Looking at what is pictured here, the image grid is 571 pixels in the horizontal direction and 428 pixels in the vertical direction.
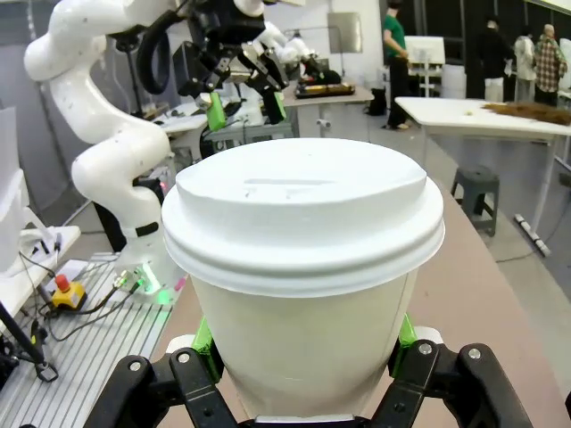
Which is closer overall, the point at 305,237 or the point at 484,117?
the point at 305,237

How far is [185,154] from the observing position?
2335 millimetres

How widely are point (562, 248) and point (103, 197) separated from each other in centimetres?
264.4

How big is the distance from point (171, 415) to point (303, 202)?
0.430 metres

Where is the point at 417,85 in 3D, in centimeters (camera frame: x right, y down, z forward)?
(205.3, -209.4, 445.7)

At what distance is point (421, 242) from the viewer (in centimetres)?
7.3

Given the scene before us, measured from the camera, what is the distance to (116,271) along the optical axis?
0.798 metres

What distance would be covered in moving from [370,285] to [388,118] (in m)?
4.991

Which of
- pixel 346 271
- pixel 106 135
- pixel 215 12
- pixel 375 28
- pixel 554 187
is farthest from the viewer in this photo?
pixel 375 28

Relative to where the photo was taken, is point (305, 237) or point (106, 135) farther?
point (106, 135)

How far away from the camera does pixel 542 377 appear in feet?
1.013

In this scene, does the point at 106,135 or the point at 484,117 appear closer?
the point at 106,135

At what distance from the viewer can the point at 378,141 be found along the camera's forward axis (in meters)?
3.647

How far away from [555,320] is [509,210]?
1188 millimetres

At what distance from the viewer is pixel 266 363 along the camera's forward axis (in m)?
0.088

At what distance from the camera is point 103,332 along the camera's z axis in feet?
2.260

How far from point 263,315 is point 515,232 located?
2551 millimetres

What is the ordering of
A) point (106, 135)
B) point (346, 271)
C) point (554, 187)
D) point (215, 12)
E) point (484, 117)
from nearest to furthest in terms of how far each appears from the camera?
1. point (346, 271)
2. point (215, 12)
3. point (106, 135)
4. point (484, 117)
5. point (554, 187)

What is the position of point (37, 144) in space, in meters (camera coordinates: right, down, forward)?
(-2.867, -0.877, 2.928)

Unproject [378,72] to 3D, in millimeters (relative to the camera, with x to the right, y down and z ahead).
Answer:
(1764, -2790, 5548)

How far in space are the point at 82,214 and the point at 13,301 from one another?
9.947ft

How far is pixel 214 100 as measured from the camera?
1.061 feet

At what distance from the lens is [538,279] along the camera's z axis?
5.107ft
